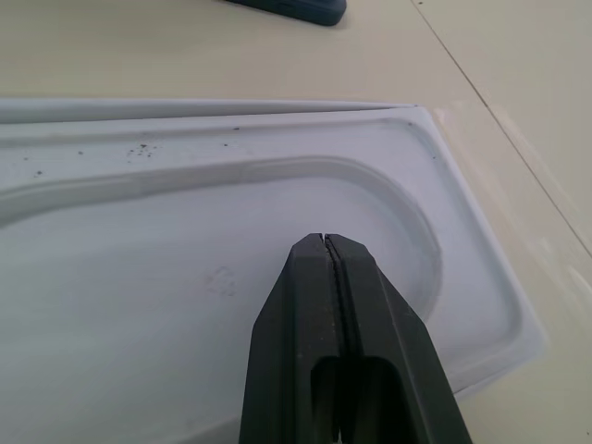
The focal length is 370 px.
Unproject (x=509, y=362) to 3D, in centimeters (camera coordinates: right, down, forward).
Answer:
(6.3, 4.1, 10.5)

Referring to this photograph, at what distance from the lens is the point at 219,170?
0.10m

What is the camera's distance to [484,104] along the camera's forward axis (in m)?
0.21

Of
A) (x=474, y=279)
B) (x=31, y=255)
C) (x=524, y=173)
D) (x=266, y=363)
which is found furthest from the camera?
(x=524, y=173)

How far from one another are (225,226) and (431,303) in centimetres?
6.6

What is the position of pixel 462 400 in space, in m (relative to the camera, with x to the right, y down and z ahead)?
(0.045, 0.047, 0.096)

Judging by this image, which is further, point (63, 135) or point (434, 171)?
point (434, 171)

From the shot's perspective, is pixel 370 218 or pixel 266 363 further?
pixel 370 218

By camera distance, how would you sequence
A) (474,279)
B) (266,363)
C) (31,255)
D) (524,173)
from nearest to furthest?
(266,363) → (31,255) → (474,279) → (524,173)

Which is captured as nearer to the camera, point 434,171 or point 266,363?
point 266,363

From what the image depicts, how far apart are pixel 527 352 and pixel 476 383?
0.081 ft

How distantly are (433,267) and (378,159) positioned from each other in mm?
41

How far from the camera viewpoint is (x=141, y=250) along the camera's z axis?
8.9cm

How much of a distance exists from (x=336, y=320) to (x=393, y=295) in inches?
0.53

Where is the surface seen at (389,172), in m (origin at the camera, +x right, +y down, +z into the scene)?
(0.034, -0.017, 0.125)

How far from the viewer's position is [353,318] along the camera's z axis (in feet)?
0.21

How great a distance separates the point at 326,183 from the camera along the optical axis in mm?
118

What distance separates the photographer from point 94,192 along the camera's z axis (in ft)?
0.30

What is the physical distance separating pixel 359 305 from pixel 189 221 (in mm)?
52

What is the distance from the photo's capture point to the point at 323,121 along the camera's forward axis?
132 millimetres

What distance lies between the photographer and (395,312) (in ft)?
0.22

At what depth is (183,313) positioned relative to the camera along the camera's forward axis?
0.288 feet

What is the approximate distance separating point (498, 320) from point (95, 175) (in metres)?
0.12
